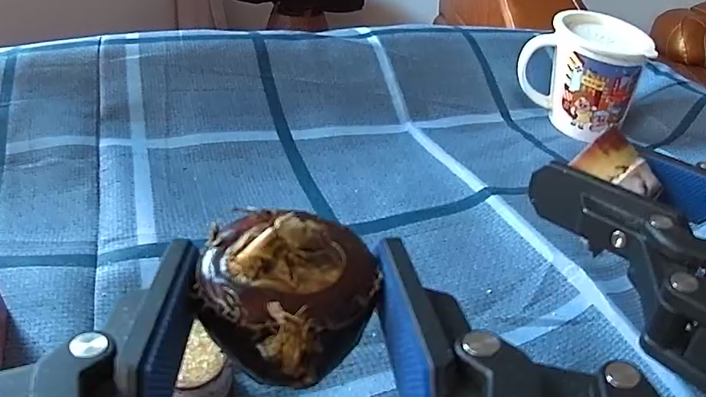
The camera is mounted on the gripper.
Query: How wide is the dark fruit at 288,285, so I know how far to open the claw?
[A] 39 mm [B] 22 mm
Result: [A]
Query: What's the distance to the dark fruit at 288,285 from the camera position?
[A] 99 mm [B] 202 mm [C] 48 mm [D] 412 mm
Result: [A]
